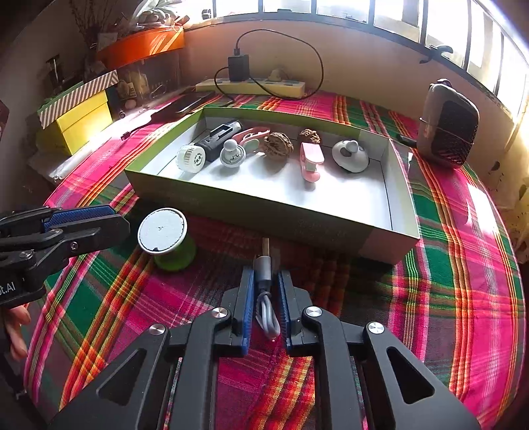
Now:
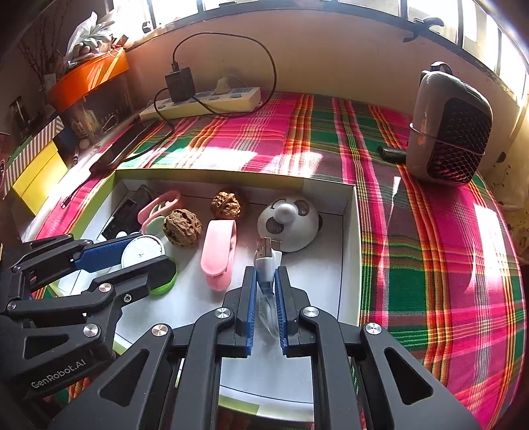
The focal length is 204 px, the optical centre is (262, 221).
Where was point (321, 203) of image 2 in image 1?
[368, 149]
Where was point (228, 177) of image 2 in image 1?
[310, 122]
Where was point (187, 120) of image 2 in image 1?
[245, 96]
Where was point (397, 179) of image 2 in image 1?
[411, 154]
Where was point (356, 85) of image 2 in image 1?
[379, 93]
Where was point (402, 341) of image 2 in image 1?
[431, 234]
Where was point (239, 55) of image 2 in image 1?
[288, 54]
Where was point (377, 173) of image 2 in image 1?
[397, 148]
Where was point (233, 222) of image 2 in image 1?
[318, 145]
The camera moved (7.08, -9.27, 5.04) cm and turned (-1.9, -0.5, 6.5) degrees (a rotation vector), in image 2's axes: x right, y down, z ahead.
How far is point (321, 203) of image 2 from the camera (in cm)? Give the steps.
Match in image 1: (368, 149)
Lens distortion: too large to triangulate
Estimated depth ≈ 15.5 cm
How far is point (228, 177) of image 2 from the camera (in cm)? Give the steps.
Match in image 1: (310, 122)
Lens distortion: too large to triangulate
Estimated depth ≈ 15.6 cm
